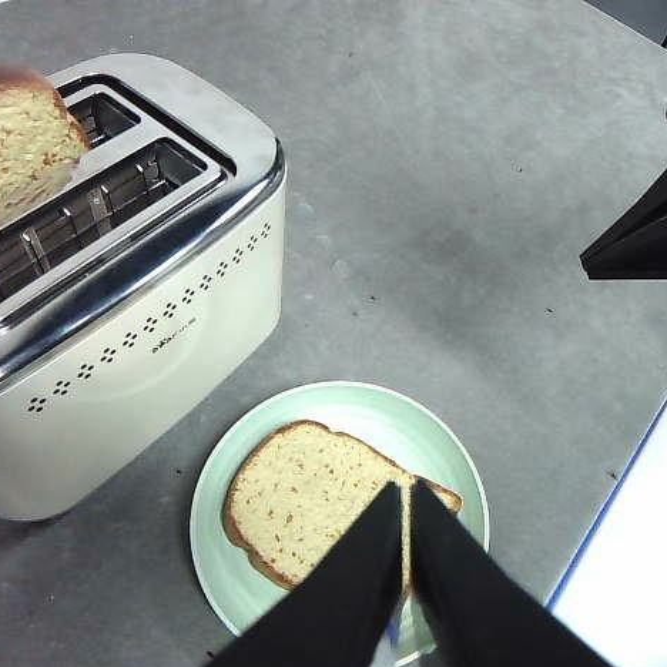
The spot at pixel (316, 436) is 1.8 cm above the table.
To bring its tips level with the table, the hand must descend 34.0 cm.
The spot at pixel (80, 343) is 17.3 cm above the table.
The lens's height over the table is 45.6 cm.
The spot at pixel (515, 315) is 0.0 cm above the table.
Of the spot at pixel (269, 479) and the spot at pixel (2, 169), the spot at pixel (269, 479) is lower.
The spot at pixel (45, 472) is 8.2 cm above the table.
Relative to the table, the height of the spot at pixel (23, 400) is 16.0 cm.
